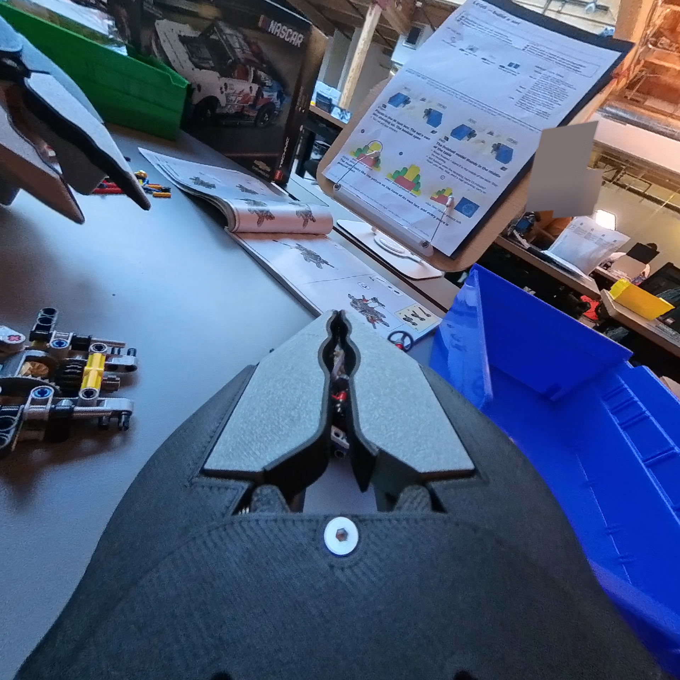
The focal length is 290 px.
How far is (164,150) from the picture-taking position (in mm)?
512

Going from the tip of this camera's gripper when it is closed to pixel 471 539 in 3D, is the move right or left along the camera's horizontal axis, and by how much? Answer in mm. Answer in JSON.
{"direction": "right", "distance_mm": 23}

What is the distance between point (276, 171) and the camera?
0.619 m

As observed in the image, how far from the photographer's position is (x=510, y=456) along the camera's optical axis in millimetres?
68

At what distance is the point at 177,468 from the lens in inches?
2.54

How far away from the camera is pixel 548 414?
358 millimetres

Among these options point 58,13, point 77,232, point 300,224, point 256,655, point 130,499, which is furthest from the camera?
point 58,13

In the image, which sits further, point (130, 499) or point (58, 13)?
point (58, 13)

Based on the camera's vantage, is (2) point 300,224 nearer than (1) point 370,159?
Yes

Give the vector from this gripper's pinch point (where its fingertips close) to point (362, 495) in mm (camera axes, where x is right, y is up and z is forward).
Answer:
(14, -113, 28)

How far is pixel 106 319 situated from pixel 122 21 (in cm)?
81.4

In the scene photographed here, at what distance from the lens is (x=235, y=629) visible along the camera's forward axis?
0.040 m

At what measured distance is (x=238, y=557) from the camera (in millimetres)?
47

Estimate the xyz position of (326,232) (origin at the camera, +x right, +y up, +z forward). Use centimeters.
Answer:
(-2.4, 18.6, 49.4)

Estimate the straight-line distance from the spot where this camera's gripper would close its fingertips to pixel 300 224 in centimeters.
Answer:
33.7

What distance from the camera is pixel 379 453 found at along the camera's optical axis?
0.224ft

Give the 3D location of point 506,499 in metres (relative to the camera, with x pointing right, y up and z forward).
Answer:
(0.035, -0.033, 0.059)

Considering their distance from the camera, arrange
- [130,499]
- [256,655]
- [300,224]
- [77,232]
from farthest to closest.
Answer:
[300,224]
[77,232]
[130,499]
[256,655]

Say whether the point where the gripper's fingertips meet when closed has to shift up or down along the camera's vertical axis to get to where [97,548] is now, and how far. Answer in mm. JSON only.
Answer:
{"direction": "down", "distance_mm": 52}

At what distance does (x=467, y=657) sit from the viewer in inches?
1.49

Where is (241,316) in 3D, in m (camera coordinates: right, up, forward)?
(-0.091, 0.022, 0.264)

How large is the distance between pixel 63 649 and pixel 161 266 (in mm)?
288

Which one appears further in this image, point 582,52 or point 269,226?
point 582,52

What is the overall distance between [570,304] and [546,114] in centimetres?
163.1

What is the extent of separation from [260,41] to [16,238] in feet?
1.861

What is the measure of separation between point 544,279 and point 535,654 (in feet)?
6.034

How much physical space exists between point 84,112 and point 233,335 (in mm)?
191
